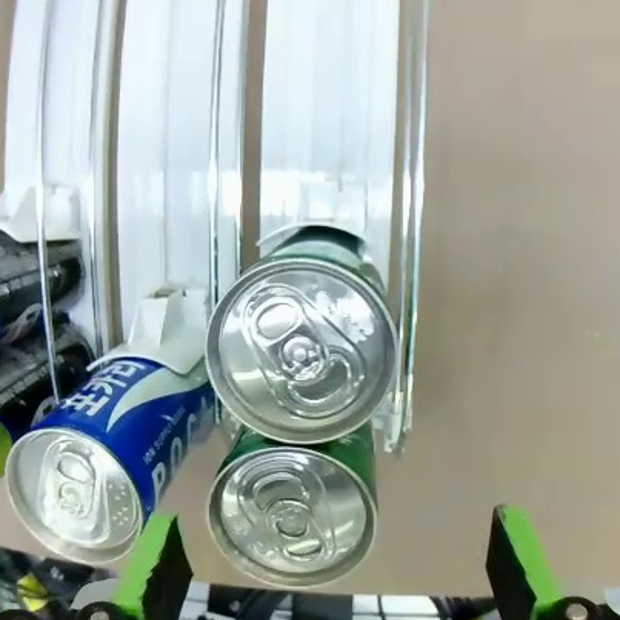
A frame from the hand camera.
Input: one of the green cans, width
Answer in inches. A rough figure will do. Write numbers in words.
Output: two inches
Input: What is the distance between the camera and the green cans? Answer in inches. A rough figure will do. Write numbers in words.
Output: six inches
